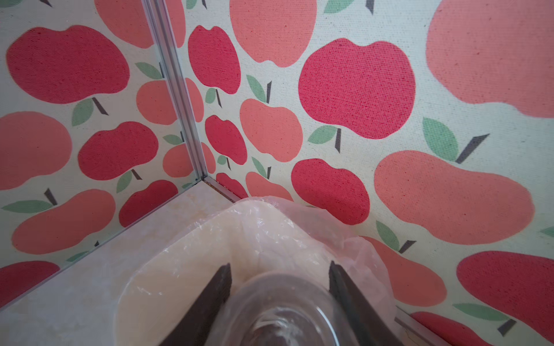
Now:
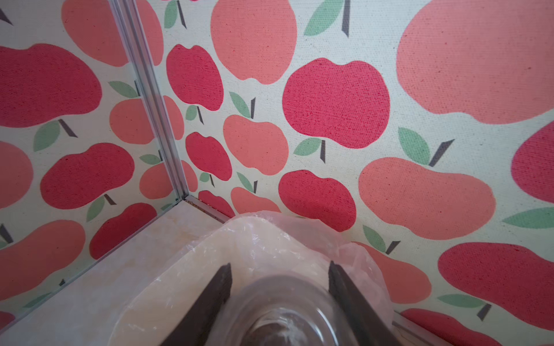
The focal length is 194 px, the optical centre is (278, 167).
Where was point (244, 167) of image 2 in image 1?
[259, 152]
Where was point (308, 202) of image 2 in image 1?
[320, 192]
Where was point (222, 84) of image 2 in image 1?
[239, 66]
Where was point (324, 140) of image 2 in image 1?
[340, 128]
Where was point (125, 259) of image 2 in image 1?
[148, 230]
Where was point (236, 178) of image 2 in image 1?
[251, 163]
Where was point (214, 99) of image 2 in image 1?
[232, 82]
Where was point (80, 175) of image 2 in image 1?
[111, 150]
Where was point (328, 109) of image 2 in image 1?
[346, 95]
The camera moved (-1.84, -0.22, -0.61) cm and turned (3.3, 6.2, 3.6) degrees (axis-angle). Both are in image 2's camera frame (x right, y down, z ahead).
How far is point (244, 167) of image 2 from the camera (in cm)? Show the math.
In image 1: (259, 152)
Lens distortion: small
Corrected for the turn = (259, 152) rotated by (-3.3, -6.2, -3.6) degrees = (237, 165)
Disparity in x = 237 - 244 = -7 px, too small to triangulate
Depth ≈ 51.9 cm
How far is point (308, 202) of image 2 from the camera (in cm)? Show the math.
In image 1: (320, 192)
Lens distortion: small
Corrected for the turn = (320, 192) rotated by (-3.3, -6.2, -3.6) degrees = (301, 201)
Disparity in x = 301 - 308 = -7 px, too small to triangulate
Depth ≈ 46.4 cm
